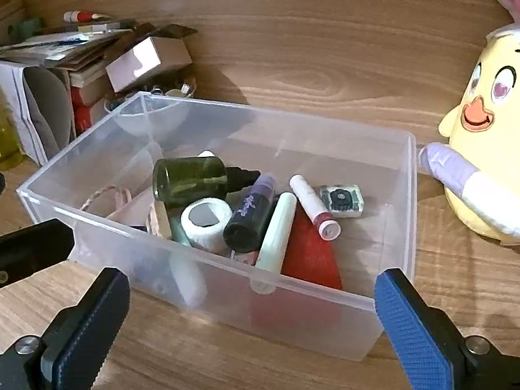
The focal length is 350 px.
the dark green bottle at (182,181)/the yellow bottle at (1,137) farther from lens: the yellow bottle
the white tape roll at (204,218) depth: 25.6 cm
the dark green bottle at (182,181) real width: 3.4 cm
